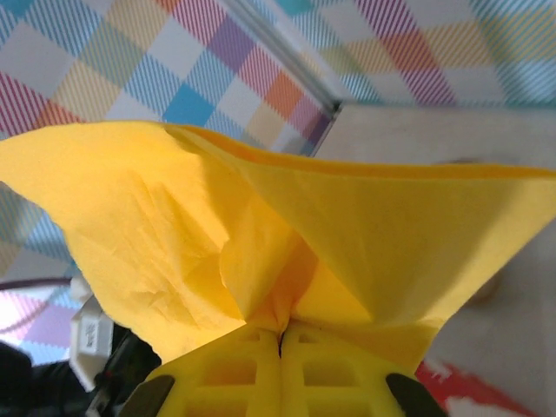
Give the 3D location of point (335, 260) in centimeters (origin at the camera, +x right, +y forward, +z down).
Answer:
(1.6, 8.9, 1.3)

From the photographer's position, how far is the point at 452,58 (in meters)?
0.554

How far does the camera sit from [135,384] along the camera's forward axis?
0.859 feet

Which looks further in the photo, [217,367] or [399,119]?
[399,119]

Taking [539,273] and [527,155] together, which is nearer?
[539,273]

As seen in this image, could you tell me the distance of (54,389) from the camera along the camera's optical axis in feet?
0.886

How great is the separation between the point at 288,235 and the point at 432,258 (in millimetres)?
38

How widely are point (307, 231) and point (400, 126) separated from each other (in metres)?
0.686

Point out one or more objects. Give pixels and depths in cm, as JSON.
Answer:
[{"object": "napkin", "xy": [347, 234], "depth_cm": 8.9}]

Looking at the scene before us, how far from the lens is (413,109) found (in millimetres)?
698

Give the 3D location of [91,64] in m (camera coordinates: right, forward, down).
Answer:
(-0.326, 0.606, -0.260)

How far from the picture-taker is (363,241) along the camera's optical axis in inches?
3.51

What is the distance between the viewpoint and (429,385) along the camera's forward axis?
0.787 ft

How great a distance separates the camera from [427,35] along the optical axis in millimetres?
540

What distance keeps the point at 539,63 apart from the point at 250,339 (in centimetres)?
59.9

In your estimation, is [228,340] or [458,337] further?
[458,337]

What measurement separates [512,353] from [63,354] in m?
0.767

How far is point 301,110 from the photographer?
2.914ft
